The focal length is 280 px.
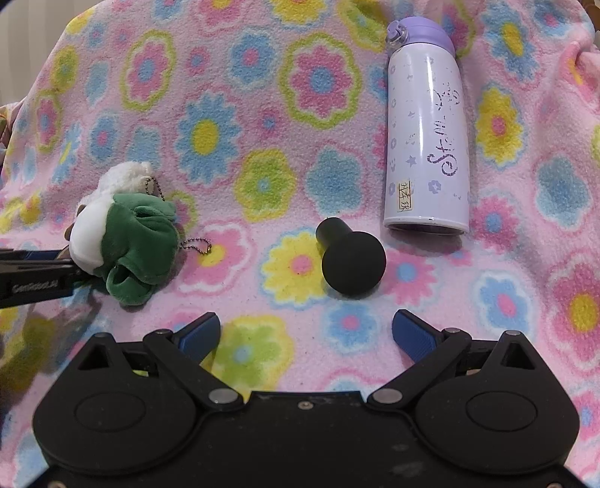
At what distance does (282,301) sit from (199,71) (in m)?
0.201

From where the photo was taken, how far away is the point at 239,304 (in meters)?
0.162

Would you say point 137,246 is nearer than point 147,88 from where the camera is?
Yes

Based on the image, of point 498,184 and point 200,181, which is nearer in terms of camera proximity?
point 498,184

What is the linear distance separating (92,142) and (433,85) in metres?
0.316

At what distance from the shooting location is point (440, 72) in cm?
16.1

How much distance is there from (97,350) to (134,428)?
0.148 feet

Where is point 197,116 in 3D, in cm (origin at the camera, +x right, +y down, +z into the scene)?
(-9.2, -11.2, 20.5)

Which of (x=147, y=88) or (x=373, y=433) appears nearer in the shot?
(x=373, y=433)

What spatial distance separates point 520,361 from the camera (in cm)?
6.6

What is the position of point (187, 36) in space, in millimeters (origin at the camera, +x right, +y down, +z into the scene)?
(-107, -190, 180)

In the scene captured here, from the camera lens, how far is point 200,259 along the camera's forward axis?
19.4cm

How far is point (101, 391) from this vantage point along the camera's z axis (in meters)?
0.047

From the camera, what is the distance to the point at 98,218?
0.138 meters

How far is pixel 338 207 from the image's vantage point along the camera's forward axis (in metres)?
0.217

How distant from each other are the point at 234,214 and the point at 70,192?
0.662 feet

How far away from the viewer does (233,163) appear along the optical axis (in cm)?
21.5
